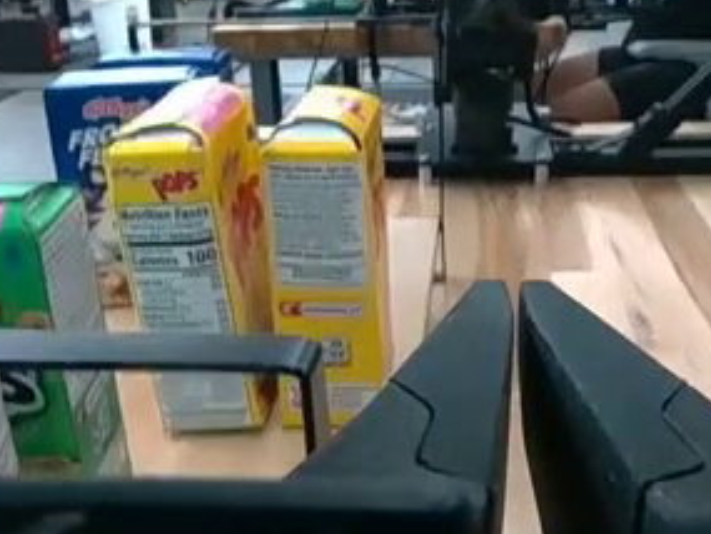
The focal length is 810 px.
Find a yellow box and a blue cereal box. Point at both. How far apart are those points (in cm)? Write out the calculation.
Yellow box: pixel (323, 148), depth: about 30.6 cm
Blue cereal box: pixel (96, 98), depth: about 41.0 cm
Offset in the image plane: about 13.5 cm
Depth offset = 41.0 - 30.6 = 10.4 cm
Distance = sqrt(offset in the image plane^2 + depth offset^2) = sqrt(13.5^2 + 10.4^2) = 17.0 cm
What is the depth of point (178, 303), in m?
0.311
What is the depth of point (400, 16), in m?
0.605
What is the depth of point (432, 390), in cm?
7.3
